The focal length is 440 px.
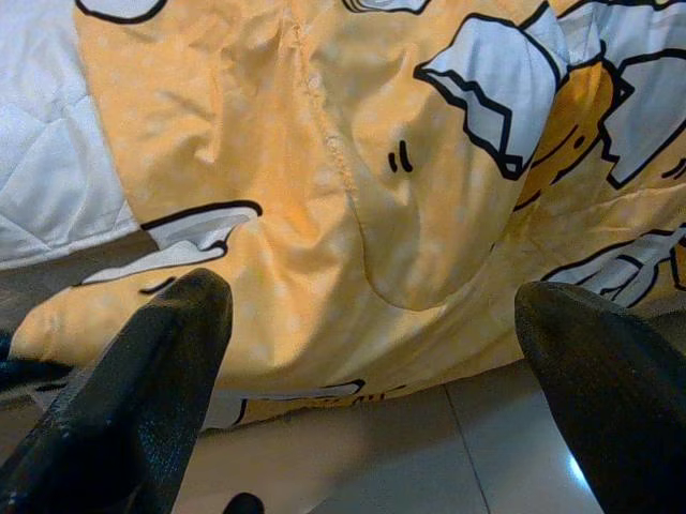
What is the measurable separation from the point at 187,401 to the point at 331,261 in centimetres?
23.4

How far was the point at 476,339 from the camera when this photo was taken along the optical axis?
1.533ft

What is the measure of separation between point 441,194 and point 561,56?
0.477ft

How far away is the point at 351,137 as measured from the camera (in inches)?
12.95

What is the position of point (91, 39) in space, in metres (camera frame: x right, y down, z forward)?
(-0.230, -0.199, 0.398)

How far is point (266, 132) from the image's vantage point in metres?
0.343

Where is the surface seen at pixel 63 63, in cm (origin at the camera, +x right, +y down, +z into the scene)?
(-25.7, -17.7, 40.1)

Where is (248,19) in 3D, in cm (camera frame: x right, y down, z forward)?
(-7.5, -18.9, 34.8)

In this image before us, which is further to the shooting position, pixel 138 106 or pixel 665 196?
pixel 665 196

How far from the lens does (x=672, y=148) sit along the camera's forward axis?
0.400 meters

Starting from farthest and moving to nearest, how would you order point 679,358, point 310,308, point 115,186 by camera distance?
1. point 115,186
2. point 310,308
3. point 679,358

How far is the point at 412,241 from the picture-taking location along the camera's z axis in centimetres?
34.6

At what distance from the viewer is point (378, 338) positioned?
364mm

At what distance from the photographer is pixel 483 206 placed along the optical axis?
36.3cm

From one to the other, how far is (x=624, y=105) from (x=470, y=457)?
548 mm

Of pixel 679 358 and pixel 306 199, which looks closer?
pixel 679 358

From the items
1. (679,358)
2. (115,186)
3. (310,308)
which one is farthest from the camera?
(115,186)

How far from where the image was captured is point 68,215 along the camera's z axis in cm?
37.4

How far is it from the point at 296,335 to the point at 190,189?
155 millimetres

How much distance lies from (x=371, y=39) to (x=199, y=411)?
0.313 meters

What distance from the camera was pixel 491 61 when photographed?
0.324m

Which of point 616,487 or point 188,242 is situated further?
point 188,242

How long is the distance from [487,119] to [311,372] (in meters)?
0.235
